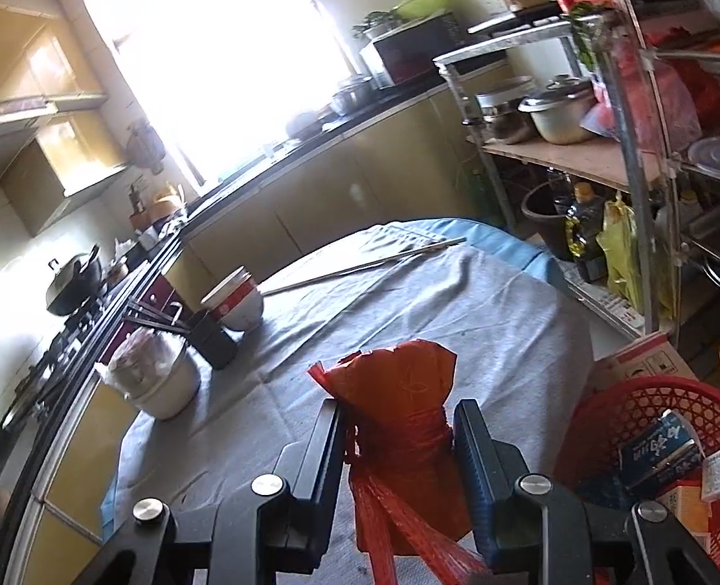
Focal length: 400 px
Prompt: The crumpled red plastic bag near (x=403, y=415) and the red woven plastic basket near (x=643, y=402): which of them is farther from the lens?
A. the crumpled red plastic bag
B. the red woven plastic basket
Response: B

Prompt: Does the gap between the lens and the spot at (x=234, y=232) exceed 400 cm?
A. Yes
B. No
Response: B

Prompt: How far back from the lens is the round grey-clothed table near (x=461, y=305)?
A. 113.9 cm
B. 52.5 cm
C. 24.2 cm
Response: B

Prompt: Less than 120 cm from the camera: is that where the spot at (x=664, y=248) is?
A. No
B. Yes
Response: B

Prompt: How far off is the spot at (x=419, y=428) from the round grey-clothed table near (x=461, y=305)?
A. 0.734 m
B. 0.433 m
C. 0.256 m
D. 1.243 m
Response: B

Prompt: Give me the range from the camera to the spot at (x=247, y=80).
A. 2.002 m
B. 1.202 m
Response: A

